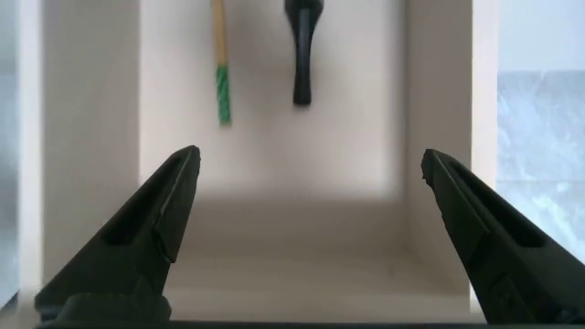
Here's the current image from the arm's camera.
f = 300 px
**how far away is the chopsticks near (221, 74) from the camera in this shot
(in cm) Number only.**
35.7

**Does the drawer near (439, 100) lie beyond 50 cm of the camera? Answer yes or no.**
no

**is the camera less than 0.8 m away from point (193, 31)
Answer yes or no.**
yes

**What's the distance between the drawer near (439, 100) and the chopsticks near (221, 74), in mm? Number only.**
242

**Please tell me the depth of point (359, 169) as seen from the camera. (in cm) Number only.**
36.8

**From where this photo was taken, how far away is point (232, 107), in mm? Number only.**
368

